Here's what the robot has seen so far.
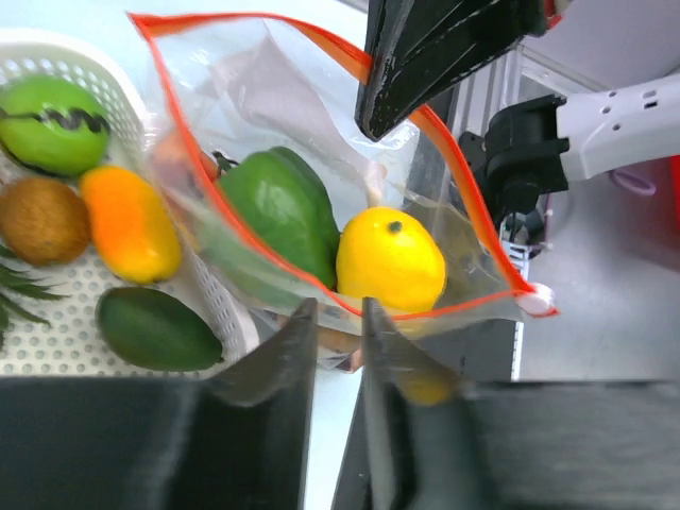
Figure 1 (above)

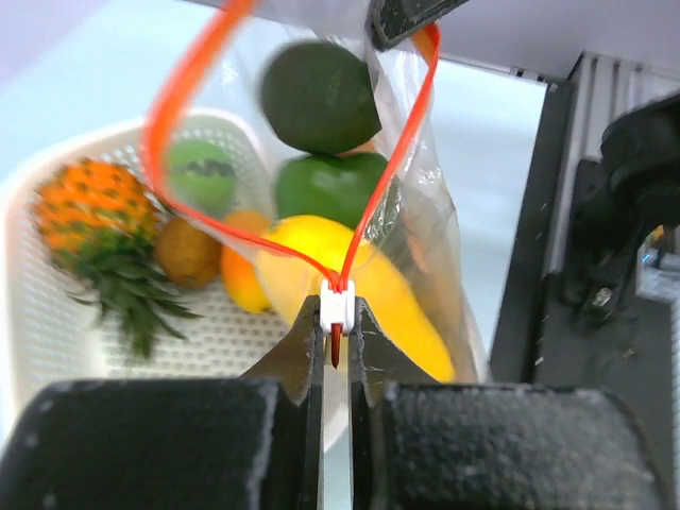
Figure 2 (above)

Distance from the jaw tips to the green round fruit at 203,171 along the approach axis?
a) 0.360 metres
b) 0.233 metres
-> b
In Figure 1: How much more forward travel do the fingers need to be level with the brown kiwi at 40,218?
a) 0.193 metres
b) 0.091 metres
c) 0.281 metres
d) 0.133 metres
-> d
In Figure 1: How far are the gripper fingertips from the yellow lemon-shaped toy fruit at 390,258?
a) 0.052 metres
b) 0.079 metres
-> b
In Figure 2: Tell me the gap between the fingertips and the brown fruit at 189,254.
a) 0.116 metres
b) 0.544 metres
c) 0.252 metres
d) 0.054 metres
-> c
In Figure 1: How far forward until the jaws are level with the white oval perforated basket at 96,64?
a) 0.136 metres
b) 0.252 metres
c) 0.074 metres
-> b
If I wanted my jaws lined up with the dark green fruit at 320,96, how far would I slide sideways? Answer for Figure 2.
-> left: 0.010 metres
